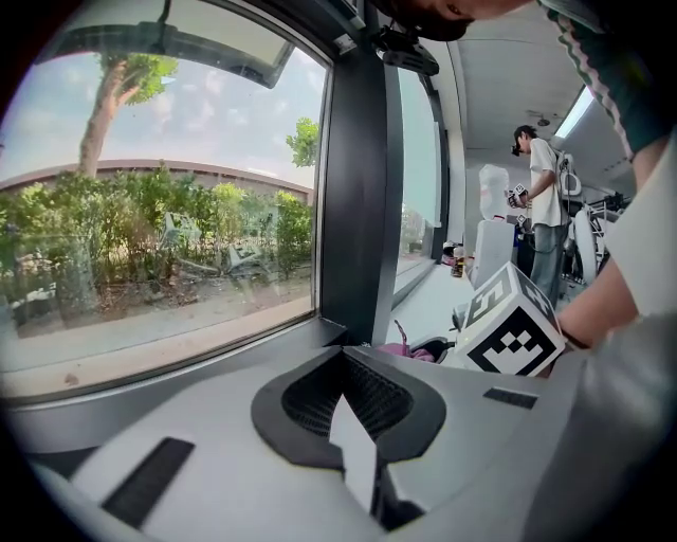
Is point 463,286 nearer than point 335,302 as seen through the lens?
No

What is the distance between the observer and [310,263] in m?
0.293

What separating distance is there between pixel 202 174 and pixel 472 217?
2.959m

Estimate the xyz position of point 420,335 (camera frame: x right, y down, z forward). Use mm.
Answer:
(188, 153, 338)

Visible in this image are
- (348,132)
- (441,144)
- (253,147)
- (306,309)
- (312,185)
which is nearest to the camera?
(253,147)

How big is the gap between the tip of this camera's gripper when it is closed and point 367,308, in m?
0.131

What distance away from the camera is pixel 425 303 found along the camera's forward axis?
0.527 metres

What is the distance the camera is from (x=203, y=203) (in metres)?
0.148

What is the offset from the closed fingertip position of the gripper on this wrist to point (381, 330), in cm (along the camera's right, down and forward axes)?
(6.4, 5.3, 15.5)

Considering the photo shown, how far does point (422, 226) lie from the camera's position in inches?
40.64

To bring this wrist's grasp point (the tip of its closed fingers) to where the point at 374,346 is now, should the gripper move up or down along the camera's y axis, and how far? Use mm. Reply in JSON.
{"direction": "down", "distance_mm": 77}

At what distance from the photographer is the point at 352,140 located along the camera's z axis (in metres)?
0.212

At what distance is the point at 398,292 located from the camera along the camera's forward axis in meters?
0.497

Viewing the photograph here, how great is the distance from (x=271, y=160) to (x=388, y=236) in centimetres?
20.9

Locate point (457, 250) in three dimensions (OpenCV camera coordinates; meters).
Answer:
(0.814, -0.136, 0.963)

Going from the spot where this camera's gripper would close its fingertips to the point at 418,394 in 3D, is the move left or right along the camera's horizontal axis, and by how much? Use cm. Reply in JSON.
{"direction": "right", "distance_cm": 2.2}

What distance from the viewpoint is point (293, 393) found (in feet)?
0.188

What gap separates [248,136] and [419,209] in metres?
0.982

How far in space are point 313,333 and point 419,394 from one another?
21.8 cm

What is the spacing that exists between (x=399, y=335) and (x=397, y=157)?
350 millimetres

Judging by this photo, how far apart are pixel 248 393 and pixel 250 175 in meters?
0.265

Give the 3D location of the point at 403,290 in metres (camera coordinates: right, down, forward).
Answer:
(0.227, 0.074, 0.550)

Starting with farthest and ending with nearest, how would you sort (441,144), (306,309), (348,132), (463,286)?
(441,144) > (463,286) > (306,309) > (348,132)

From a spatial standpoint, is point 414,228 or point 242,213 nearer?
point 242,213

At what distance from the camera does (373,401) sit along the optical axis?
0.068 meters

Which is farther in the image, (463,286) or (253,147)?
(463,286)

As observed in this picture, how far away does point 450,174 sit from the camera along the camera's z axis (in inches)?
79.50
